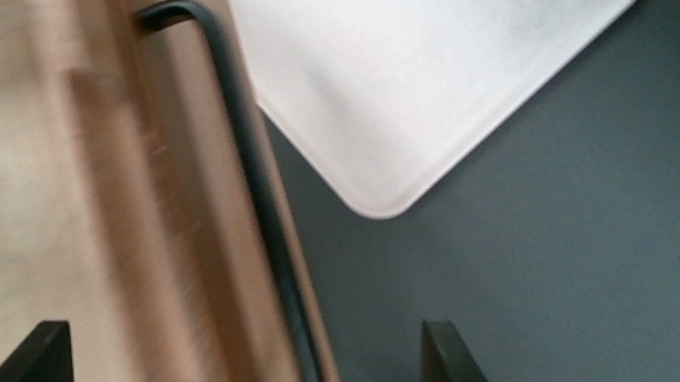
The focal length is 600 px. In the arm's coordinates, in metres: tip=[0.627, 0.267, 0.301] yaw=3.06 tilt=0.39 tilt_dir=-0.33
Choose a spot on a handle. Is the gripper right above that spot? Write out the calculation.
Handle: at (263, 217)
Where the gripper would land: (422, 182)
Gap right in the image ≈ -0.016 m
Gap up in the image ≈ 0.019 m (measured parallel to the ground, though from here the point appears below the landing spot)
Image right, in the arm's axes = (cos(yaw), sin(yaw)) = (cos(3.06), sin(3.06)) = (-0.997, 0.082)
Image up, in the arm's axes = (-sin(yaw), cos(yaw)) = (-0.082, -0.997)
Move = gap right × image right + gap up × image up = -0.016 × (-0.997, 0.082) + 0.019 × (-0.082, -0.997) = (0.014, -0.020) m
Goal = tip + move = (0.627, 0.267) + (0.014, -0.020) = (0.641, 0.247) m
Length of the move = √(0.014² + (-0.020)²) = 0.024 m
Lined up (within 0.02 m)? 0.024 ≥ 0.02, so no
